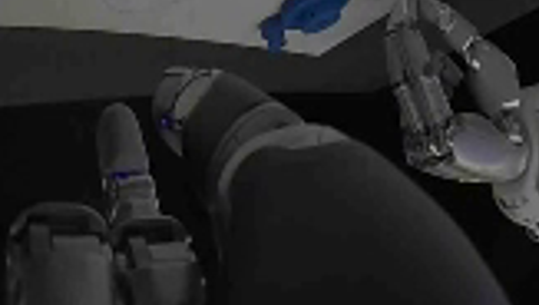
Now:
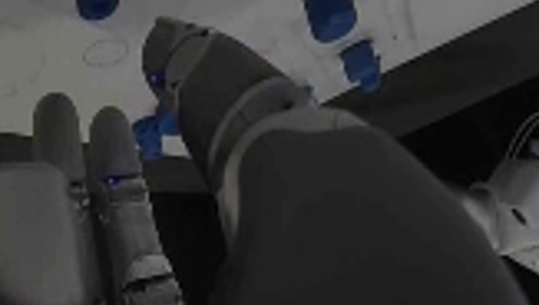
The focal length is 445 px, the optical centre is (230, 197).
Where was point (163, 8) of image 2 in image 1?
out of view
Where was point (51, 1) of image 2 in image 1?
out of view
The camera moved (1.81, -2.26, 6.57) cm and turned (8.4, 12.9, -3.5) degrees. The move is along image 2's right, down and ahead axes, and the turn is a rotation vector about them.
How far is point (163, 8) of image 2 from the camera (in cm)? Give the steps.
Same point in image 1: out of view, so can't triangulate
Estimated depth ≈ 16.8 cm
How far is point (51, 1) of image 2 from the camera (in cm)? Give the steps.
Same point in image 1: out of view, so can't triangulate
Estimated depth ≈ 13.7 cm
